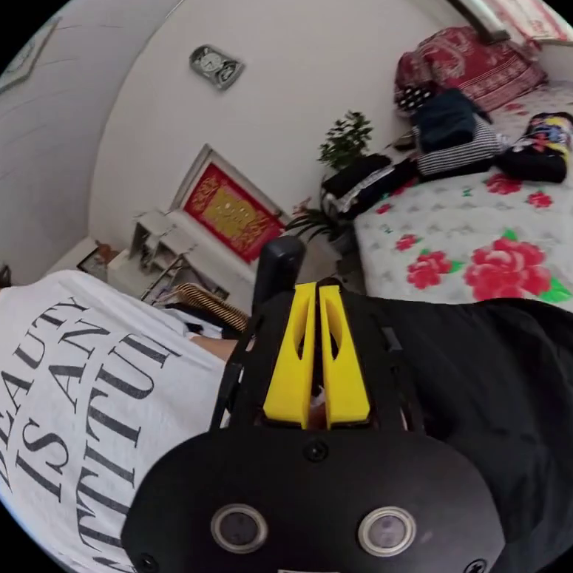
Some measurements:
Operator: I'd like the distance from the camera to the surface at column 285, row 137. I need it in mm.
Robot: Estimated at 1248 mm.
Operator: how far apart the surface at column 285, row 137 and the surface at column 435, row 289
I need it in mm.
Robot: About 1405 mm.
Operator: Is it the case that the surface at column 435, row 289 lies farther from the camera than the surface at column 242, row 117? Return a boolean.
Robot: false
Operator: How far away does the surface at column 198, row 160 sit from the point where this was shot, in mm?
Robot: 1459 mm from the camera.
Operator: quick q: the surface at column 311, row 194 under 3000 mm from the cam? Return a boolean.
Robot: true
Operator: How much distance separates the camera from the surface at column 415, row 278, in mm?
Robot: Its depth is about 451 mm.
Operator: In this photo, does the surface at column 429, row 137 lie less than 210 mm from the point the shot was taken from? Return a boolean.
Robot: false
